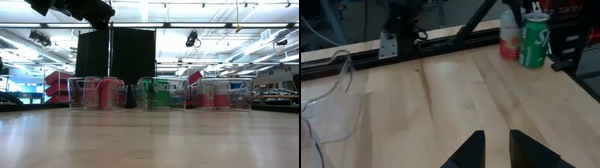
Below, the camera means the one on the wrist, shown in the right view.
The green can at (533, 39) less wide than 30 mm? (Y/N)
N
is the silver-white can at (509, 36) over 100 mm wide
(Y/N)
N
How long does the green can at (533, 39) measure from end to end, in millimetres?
132 mm
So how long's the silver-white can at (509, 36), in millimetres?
124 mm
